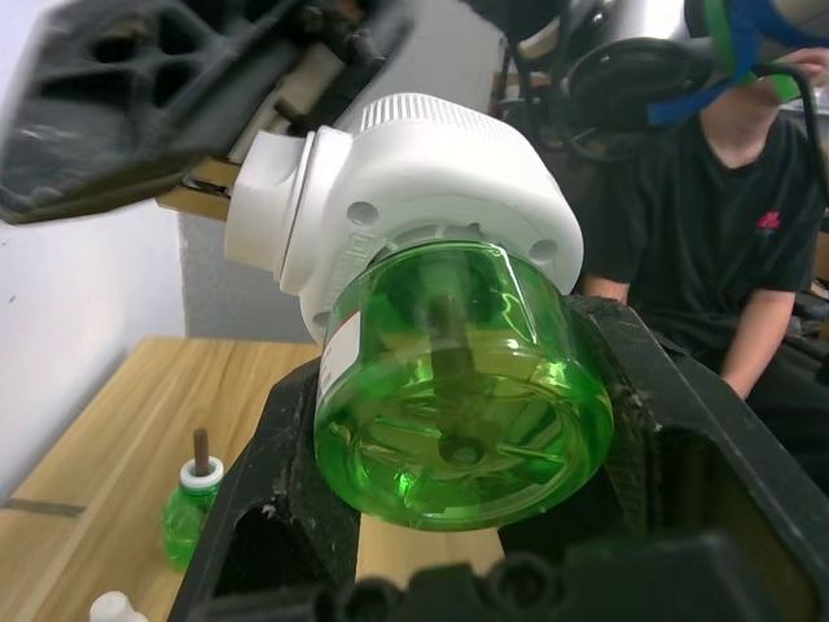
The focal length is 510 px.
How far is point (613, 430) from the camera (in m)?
0.070
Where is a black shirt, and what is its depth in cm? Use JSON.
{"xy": [692, 230], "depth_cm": 91.2}
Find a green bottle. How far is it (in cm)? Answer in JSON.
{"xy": [464, 417], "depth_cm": 7.0}
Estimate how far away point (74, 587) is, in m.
0.263
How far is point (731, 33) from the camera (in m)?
0.219
